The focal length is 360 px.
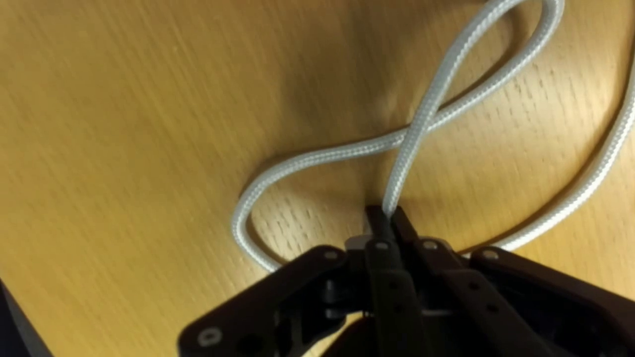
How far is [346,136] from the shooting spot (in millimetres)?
161

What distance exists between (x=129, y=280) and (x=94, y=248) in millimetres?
23

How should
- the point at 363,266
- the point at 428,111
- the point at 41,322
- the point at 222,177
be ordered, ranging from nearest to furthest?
1. the point at 363,266
2. the point at 428,111
3. the point at 222,177
4. the point at 41,322

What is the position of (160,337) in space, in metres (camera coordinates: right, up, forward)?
(-0.085, -0.084, 0.195)

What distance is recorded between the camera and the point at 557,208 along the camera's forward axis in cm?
16.5

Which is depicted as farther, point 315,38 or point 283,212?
point 283,212

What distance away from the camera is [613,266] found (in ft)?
0.567

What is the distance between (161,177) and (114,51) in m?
0.057

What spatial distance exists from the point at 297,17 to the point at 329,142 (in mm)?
53

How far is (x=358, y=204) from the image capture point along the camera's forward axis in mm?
169

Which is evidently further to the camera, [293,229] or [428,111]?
[293,229]

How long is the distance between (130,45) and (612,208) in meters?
0.224

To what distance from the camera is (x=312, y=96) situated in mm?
157

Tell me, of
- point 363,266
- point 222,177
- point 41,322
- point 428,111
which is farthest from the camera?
point 41,322

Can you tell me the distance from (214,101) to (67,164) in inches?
3.03

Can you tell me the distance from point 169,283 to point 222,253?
0.109ft

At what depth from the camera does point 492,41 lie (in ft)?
0.483

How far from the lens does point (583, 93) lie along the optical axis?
15.1 centimetres

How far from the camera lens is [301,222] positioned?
173 mm

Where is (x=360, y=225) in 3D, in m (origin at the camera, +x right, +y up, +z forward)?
(0.020, -0.022, 0.172)

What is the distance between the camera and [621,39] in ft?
0.476

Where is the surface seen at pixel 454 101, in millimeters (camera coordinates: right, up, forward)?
(57, 33, 155)
